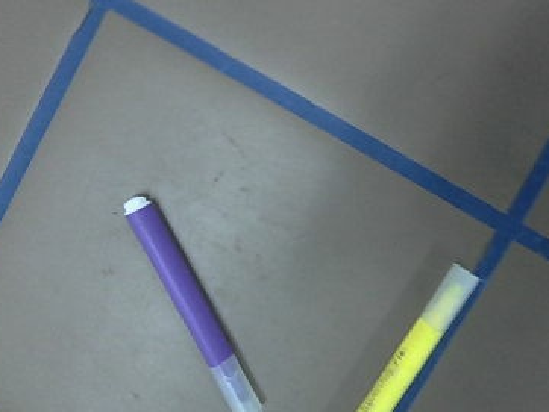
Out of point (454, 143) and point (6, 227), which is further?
point (6, 227)

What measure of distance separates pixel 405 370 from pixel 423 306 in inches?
1.39

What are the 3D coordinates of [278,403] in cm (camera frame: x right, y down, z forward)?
(0.2, 11.0, 38.8)

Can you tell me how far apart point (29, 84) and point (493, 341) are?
0.282m

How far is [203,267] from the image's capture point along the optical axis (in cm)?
38.2

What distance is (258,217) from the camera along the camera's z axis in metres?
0.377

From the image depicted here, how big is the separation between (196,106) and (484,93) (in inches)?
5.91

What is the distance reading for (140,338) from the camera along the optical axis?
1.278 feet

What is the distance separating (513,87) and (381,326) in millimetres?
144

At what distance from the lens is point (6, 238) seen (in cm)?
38.9

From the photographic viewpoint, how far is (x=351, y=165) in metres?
0.370

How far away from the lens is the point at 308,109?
0.368m

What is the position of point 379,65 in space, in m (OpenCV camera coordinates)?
(0.055, -0.073, 0.362)

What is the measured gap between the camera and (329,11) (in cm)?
36.1

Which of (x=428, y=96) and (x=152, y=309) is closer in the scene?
(x=428, y=96)

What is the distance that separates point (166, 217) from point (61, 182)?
58 millimetres

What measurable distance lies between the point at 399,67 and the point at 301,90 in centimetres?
5.2

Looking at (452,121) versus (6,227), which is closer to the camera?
(452,121)

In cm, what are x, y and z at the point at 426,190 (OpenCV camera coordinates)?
(8.1, -0.8, 36.8)

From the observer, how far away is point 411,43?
36.0cm

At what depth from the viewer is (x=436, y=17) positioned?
0.357m
